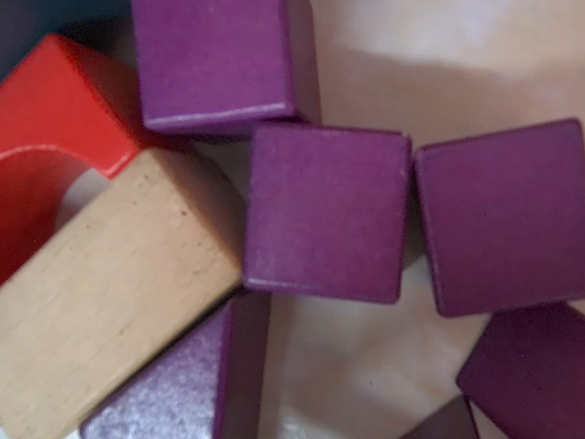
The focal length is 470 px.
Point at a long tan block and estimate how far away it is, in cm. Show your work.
Position in the image: (141, 262)
Edge pixels: (53, 235), (156, 353)
Span in pixels = sqrt((156 - 53)^2 + (353 - 235)^2) = 157 px
True span ≈ 2.9 cm
Depth = focal length * true span / span in pixels = 470 * 2.9 / 157 = 8.7 cm
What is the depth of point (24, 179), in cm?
10.3
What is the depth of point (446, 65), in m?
0.11
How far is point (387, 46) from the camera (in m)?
0.11
